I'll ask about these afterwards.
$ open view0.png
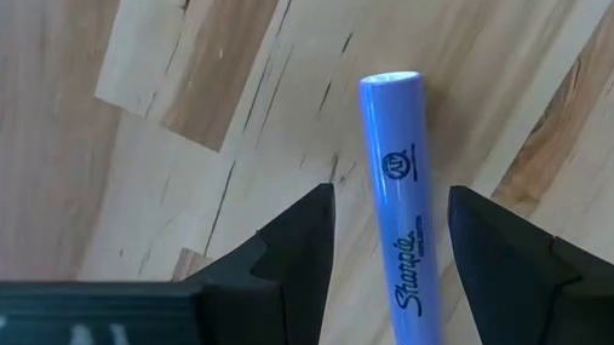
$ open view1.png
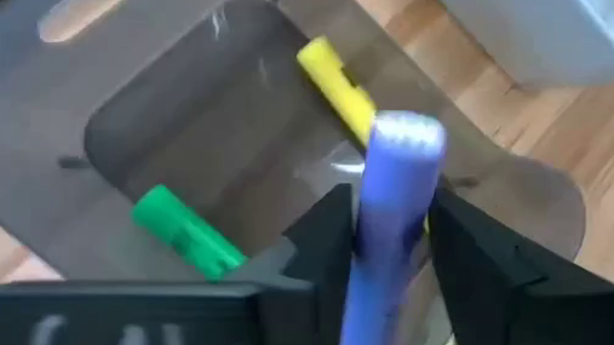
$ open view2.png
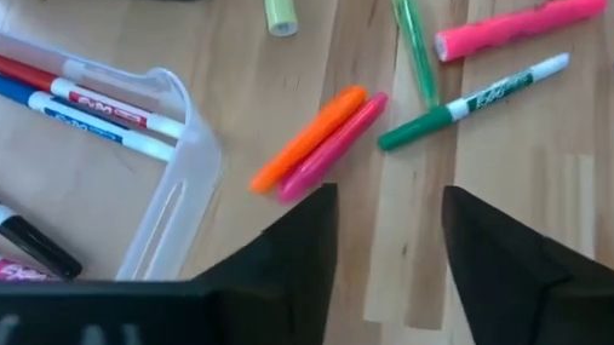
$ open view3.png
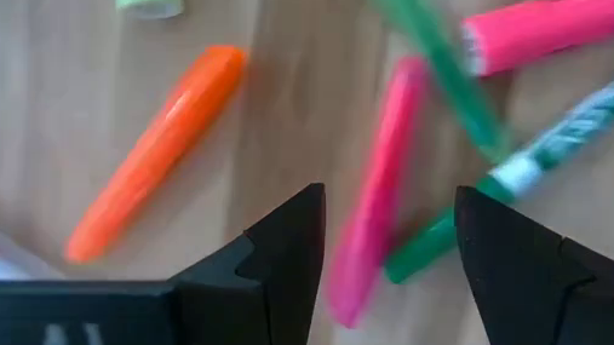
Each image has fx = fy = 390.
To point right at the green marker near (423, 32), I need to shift 0.01 m right and 0.04 m up.
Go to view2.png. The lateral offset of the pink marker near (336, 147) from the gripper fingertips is 0.03 m left.
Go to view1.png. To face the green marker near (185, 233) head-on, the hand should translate 0.09 m left and 0.04 m down.
